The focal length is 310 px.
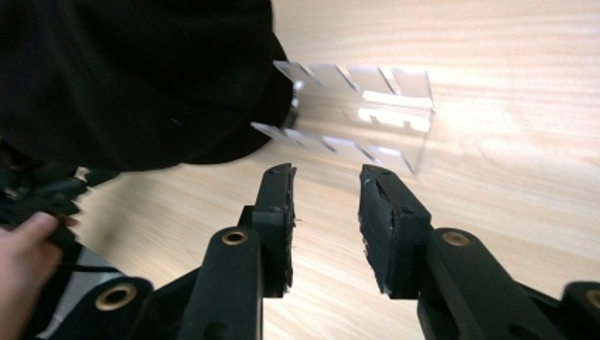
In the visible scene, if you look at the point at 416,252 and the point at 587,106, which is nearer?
the point at 416,252

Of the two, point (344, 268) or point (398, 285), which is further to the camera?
point (344, 268)

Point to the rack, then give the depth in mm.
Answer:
[368, 118], 311 mm

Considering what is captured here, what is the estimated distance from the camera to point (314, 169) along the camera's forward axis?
327 mm

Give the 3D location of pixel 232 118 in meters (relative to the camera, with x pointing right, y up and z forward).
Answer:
(-0.051, 0.041, 0.237)

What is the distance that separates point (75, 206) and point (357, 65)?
35.4cm

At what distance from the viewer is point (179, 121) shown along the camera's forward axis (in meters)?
0.206

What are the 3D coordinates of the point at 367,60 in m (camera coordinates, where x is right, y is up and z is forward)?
(0.074, 0.119, 0.330)

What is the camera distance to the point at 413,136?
28.6 cm

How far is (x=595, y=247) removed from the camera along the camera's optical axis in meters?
0.211

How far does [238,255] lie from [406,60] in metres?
0.302

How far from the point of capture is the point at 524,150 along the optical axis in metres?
0.243

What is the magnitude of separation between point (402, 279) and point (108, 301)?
0.066 meters

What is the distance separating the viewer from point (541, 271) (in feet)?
0.724

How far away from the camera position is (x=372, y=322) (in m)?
0.264

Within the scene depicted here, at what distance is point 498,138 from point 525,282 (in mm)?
113

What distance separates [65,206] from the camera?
342 mm

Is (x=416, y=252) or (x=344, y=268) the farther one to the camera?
(x=344, y=268)
